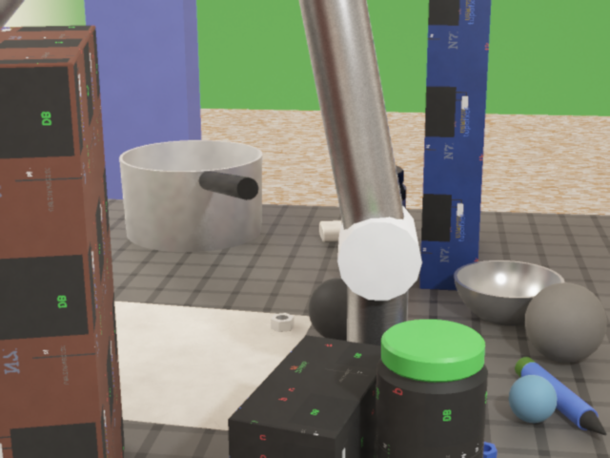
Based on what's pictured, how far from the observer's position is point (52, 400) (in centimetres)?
46.6

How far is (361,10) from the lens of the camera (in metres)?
0.648

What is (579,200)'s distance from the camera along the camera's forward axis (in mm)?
3539

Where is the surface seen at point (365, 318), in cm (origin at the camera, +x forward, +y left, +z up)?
(70.6, -4.5, -6.6)

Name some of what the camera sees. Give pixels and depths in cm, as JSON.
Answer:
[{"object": "marker", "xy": [564, 398], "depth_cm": 71.3}, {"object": "plug", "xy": [330, 231], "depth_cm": 111.6}]

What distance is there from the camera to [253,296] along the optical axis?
0.959m

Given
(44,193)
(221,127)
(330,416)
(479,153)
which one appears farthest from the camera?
(221,127)

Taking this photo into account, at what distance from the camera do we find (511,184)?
377.3 cm

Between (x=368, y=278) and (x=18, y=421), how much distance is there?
29.2cm

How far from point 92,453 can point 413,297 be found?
52.4 cm

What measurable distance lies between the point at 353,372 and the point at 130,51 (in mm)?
1855

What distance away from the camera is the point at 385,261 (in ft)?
2.230

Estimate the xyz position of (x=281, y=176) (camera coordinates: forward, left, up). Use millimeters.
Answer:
(3912, 96, 213)

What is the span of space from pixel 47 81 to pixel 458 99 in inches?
22.03

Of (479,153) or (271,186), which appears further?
(271,186)

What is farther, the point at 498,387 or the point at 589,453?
the point at 498,387

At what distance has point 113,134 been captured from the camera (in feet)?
7.892

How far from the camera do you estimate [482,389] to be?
55.9 cm
